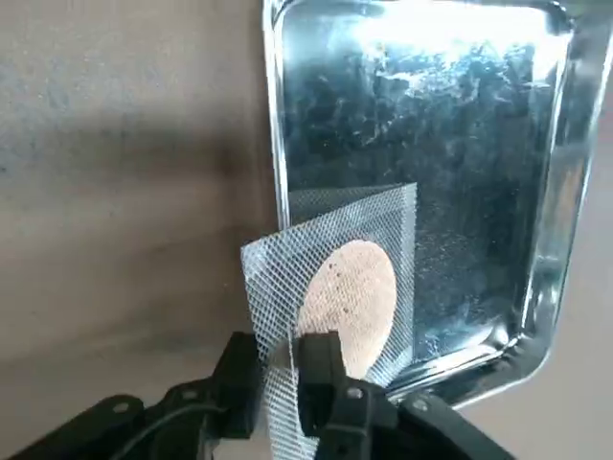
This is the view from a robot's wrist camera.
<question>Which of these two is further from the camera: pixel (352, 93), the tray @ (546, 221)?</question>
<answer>The tray @ (546, 221), by depth.</answer>
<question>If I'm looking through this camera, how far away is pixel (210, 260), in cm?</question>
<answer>About 18.2 cm from the camera.</answer>
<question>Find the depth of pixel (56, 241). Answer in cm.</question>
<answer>Somewhere near 15.6 cm.</answer>
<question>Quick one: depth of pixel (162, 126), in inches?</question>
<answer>Around 6.2 in.</answer>
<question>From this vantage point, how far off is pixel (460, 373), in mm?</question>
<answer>It's 271 mm away.</answer>
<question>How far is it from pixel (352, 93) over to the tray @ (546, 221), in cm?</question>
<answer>Just about 17.2 cm.</answer>
